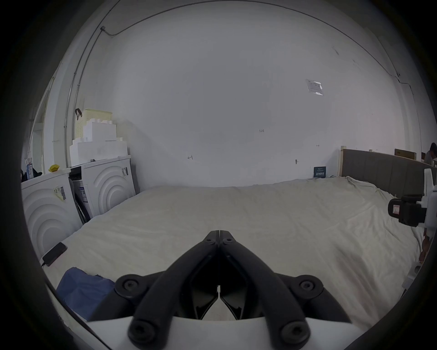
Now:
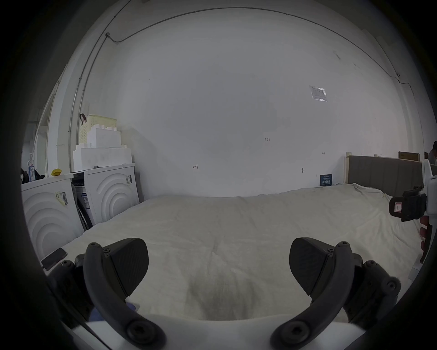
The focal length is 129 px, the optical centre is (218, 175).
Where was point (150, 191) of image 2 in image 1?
[146, 182]
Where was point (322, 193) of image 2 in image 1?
[316, 185]
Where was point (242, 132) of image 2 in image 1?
[236, 124]
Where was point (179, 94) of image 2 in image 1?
[174, 86]
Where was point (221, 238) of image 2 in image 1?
[214, 225]
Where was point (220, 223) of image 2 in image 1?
[214, 212]
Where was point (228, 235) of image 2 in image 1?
[221, 222]
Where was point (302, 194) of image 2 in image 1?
[295, 185]
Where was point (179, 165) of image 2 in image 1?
[174, 157]
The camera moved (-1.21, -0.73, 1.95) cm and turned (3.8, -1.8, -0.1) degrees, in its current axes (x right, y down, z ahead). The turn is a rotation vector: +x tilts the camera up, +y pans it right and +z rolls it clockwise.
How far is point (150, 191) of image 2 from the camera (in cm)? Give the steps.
In image 1: (146, 182)
Lens distortion: too large to triangulate
Depth by eye ≈ 121.6 cm
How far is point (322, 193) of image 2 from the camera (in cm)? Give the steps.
In image 1: (316, 185)
Lens distortion: too large to triangulate
Depth by eye ≈ 79.8 cm
